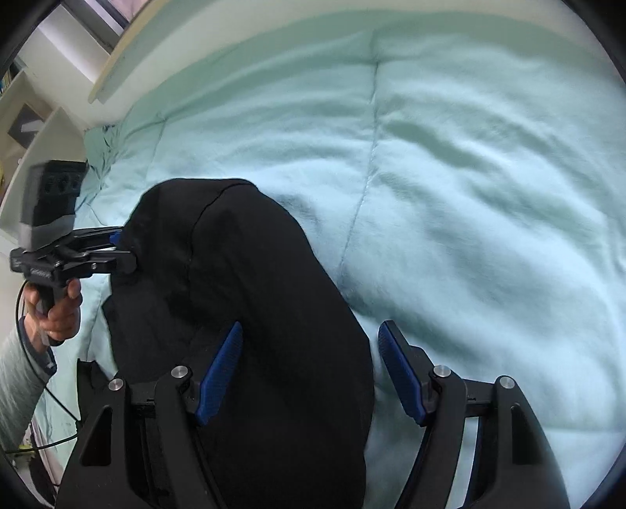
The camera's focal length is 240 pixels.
Query: distance from the surface at (370, 339) to the surface at (328, 353)? Tell me briefly.
Result: About 2.9cm.
Query: How much distance separates the camera from the surface at (370, 339)? Answer in a sentence.
Result: It's roughly 13.5cm from the lens.
Query: Let me know how far beyond the surface at (463, 296) the surface at (214, 274) sits along the viewing direction. Tell me briefly.
Result: By about 2.3cm.
Query: Quick one: depth of the surface at (357, 342)? Tell me briefly.
Result: Approximately 13.3cm.
Query: Tell me the distance between the camera and the surface at (202, 293). Tell me briefly.
Result: Around 14.3cm.
Query: I'd like the distance from the camera to the surface at (328, 353). Answer in a sentence.
Result: I'd estimate 12.3cm.
Query: what depth is the surface at (229, 293) at
Tell me briefly.
Result: Around 13.7cm.
